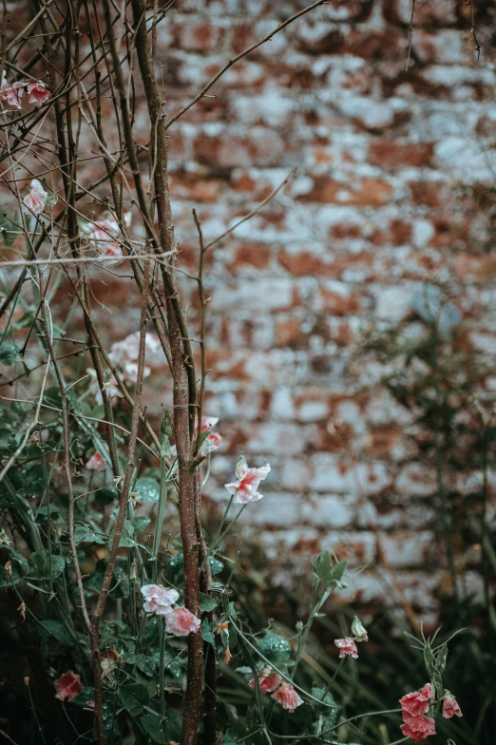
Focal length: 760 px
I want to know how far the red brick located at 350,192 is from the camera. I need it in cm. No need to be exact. 160 cm.
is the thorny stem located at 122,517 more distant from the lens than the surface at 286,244 No.
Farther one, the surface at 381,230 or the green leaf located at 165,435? The surface at 381,230.
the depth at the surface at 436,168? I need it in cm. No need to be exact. 161 cm.
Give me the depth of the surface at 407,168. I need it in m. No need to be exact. 1.61 m.
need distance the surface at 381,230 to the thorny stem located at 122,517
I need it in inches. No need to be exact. 40 in.
